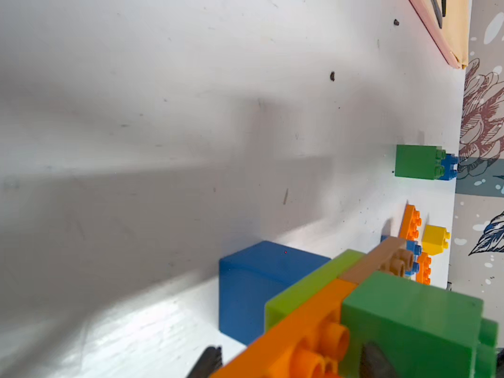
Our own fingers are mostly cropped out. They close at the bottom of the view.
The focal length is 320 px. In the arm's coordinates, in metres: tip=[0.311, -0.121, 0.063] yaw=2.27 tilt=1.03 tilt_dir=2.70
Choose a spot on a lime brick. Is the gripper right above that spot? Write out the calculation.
Lime brick: at (303, 290)
Spot straight below the gripper: (289, 357)
Error right in the picture ≈ 0.016 m
Error up in the picture ≈ 0.013 m
Picture right, in the arm's axes = (cos(yaw), sin(yaw)) = (cos(2.27), sin(2.27)) = (-0.644, 0.765)
Picture up, in the arm's axes = (-sin(yaw), cos(yaw)) = (-0.765, -0.644)
Move = error right × picture right + error up × picture up = 0.016 × (-0.644, 0.765) + 0.013 × (-0.765, -0.644) = (-0.020, 0.004) m
Goal = tip + move = (0.311, -0.121) + (-0.020, 0.004) = (0.291, -0.117) m
Length of the move = √((-0.020)² + 0.004²) = 0.02040 m
Lined up (within 0.02 m)? 0.02040 ≥ 0.02, so no
